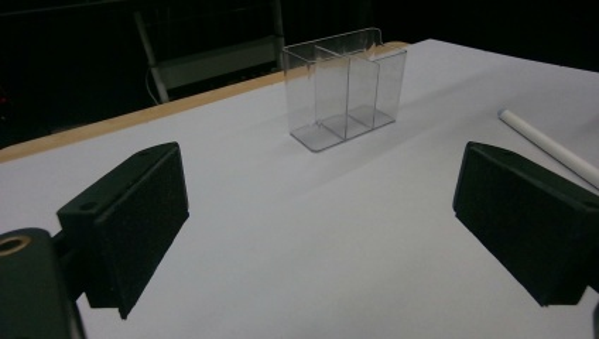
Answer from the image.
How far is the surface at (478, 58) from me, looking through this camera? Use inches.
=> The depth is 21.9 inches.
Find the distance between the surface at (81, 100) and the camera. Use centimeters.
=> That's 174.1 centimeters.
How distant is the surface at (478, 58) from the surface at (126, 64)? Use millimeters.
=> 1774 millimeters
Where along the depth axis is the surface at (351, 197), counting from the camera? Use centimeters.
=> Around 28.4 centimeters.
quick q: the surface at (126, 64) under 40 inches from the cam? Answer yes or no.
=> no
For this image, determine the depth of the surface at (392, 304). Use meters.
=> About 0.198 meters from the camera.
